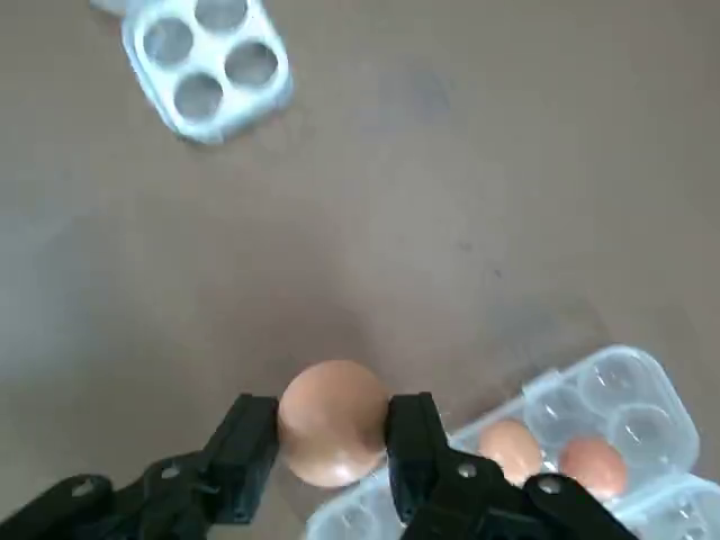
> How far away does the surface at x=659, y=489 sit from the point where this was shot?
about 32.7 cm
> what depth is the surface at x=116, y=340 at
about 36.2 cm
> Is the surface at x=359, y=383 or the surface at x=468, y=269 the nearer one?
the surface at x=359, y=383
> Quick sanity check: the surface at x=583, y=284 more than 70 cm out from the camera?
no
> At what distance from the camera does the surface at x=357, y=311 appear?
about 35.8 cm
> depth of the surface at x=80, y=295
about 36.0 cm
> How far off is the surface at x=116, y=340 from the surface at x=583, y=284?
about 38.9 cm
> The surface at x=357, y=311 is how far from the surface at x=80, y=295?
about 23.1 cm
